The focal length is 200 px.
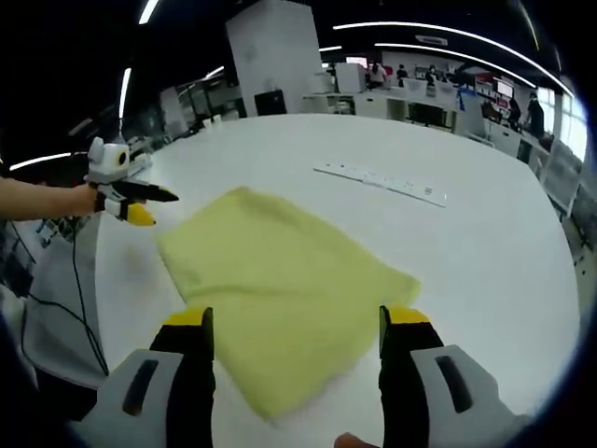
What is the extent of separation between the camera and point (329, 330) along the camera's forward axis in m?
0.161

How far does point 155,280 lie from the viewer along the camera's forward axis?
0.845ft

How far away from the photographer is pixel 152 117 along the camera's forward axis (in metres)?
4.362

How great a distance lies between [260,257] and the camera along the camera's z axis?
25.4cm

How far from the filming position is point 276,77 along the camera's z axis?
7.467 feet

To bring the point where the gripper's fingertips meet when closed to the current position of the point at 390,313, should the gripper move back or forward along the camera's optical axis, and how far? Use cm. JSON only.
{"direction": "back", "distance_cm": 4.1}

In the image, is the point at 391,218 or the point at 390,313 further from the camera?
the point at 391,218

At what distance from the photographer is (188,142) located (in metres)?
1.132

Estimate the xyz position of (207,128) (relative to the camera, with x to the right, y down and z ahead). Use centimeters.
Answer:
(-74.1, -79.9, 139.9)

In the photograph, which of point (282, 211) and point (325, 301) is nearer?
point (325, 301)

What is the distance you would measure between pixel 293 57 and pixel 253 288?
3208mm

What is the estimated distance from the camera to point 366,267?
217 millimetres

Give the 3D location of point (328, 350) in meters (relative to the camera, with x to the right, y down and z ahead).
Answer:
(0.029, 0.113, 0.148)

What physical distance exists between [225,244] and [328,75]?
101.74 inches

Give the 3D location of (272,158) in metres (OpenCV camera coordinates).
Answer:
(-0.067, -0.188, 0.546)

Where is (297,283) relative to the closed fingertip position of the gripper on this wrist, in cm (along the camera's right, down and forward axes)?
(-1.0, 1.1, 8.6)

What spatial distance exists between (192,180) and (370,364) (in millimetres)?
626

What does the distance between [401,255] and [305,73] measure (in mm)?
3218

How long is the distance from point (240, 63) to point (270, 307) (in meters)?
3.564

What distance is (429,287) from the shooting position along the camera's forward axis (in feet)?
0.606

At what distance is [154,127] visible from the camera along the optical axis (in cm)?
456.7

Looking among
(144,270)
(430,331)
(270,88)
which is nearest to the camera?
(430,331)

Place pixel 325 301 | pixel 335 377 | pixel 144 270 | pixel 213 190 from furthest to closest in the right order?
pixel 213 190, pixel 144 270, pixel 325 301, pixel 335 377

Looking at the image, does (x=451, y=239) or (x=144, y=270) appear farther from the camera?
(x=144, y=270)

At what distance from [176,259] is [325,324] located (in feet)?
0.796

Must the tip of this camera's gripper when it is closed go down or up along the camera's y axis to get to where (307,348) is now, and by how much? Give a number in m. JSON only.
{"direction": "down", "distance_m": 0.058}

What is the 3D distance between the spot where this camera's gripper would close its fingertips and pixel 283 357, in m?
0.075
